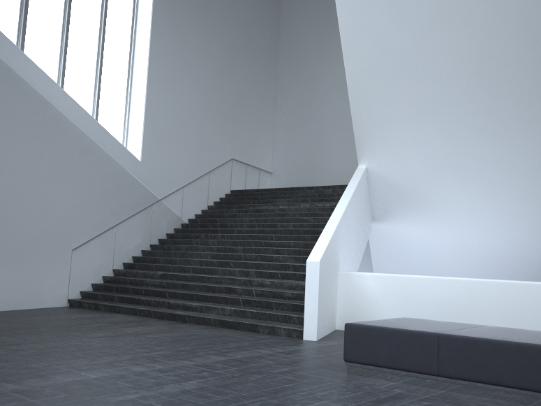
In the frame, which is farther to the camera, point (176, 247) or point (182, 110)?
point (182, 110)

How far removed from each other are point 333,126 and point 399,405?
18.0 m

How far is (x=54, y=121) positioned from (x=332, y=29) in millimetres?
12857

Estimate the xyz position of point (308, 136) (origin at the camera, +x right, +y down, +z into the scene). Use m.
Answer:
(1.45, -2.54, 23.60)

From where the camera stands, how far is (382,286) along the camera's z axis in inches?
439

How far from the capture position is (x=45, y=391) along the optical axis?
5.64 meters

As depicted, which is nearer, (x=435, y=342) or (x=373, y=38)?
(x=435, y=342)

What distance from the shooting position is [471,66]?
11.3m

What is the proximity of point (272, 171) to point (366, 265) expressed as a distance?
18.6ft

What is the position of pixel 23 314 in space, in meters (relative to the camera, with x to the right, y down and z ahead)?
(-4.75, 2.13, 12.20)

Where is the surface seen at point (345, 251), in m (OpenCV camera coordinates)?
(1.55, 0.99, 12.67)

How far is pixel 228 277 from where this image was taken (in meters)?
13.1

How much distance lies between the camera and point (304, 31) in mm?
24226

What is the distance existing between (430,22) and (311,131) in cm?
1245

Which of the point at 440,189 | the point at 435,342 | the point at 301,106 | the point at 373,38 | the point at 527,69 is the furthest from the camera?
the point at 301,106

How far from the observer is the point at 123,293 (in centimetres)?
1430

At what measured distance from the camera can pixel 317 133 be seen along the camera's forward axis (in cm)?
2331

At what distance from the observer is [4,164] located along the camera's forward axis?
1261 centimetres

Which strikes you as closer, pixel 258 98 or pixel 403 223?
pixel 403 223

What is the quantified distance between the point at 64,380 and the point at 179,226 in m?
12.4

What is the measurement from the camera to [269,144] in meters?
24.4

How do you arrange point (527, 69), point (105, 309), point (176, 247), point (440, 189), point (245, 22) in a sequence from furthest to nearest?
1. point (245, 22)
2. point (176, 247)
3. point (440, 189)
4. point (105, 309)
5. point (527, 69)

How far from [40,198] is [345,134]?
1205cm
